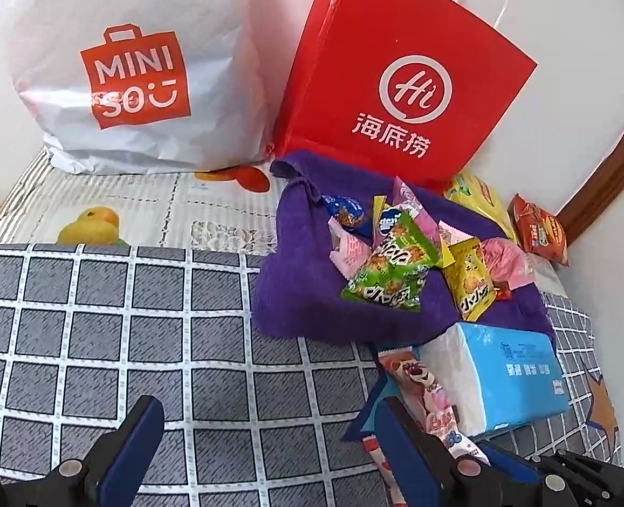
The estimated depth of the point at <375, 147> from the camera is 37.2 cm.
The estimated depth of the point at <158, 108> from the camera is 25.1 cm.
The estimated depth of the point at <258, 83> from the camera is 30.4 cm.
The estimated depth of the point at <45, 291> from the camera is 17.5 cm.
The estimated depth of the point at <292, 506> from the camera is 15.4 cm.
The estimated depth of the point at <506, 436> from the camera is 24.5 cm.
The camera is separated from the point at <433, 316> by 25.6 cm.
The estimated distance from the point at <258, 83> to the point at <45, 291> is 26.9 cm.
